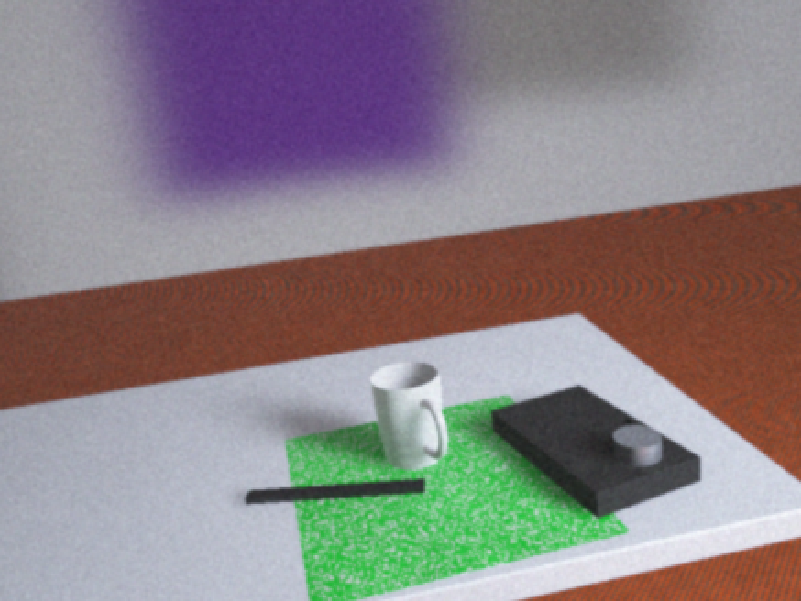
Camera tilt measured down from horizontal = 18 deg
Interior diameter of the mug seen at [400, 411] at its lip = 73 millimeters
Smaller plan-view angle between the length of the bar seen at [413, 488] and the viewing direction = 84 deg
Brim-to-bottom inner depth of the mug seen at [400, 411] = 93 millimeters
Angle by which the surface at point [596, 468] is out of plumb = 90 deg
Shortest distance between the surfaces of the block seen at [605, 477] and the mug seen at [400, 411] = 67 millimeters
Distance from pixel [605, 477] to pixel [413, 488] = 193 millimeters
